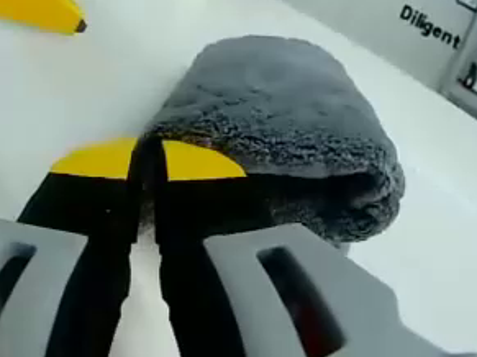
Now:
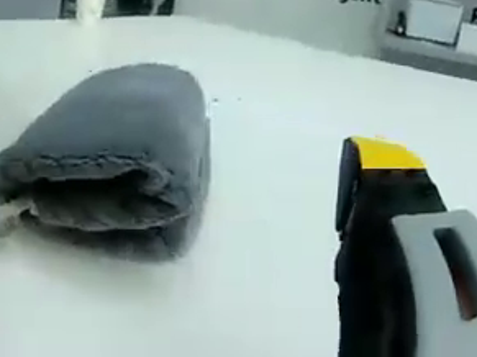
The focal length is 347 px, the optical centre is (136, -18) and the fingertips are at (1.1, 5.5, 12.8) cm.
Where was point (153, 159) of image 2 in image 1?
[385, 162]
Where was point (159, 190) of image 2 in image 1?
[373, 202]
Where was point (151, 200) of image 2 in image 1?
[355, 213]
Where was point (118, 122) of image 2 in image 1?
[315, 104]
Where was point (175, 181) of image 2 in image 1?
[395, 194]
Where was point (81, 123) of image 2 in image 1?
[270, 96]
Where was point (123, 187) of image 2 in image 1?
[330, 192]
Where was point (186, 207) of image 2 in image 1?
[377, 230]
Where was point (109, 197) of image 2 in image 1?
[312, 202]
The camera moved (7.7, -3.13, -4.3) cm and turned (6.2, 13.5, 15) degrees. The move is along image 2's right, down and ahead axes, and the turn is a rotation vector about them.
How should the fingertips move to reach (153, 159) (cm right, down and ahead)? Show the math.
Same point in image 1: (385, 162)
Lens distortion: too large to triangulate
Depth by eye: about 14.6 cm
Right of the camera: about 0.8 cm
Down from the camera: about 8.2 cm
From the fingertips = (right, down, depth) - fingertips = (0.8, 8.2, 14.6) - (1.1, 5.5, 12.8) = (-0.3, 2.7, 1.8) cm
Is that point where the fingertips would close? no
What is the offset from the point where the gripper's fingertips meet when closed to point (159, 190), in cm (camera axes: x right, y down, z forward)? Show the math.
Same point in image 1: (373, 202)
Lens distortion: too large to triangulate
Depth by eye: about 14.0 cm
Right of the camera: about 1.1 cm
Down from the camera: about 9.7 cm
From the fingertips = (right, down, depth) - fingertips = (1.1, 9.7, 14.0) - (1.1, 5.5, 12.8) = (0.0, 4.2, 1.2) cm
Is that point where the fingertips would close? no
